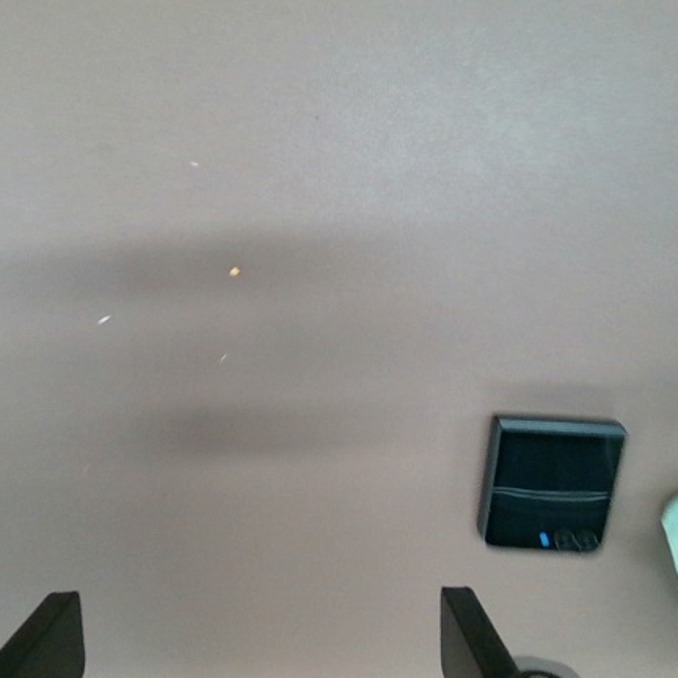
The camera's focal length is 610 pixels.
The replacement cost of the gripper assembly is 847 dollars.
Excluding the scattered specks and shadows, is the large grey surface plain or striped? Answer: Plain
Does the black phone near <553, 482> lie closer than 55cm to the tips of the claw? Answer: yes
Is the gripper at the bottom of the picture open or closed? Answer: The gripper is open.
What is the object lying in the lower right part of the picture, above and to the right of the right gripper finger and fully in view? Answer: A dark, glossy, square device
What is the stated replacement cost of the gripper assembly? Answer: The stated replacement cost is 847 dollars.
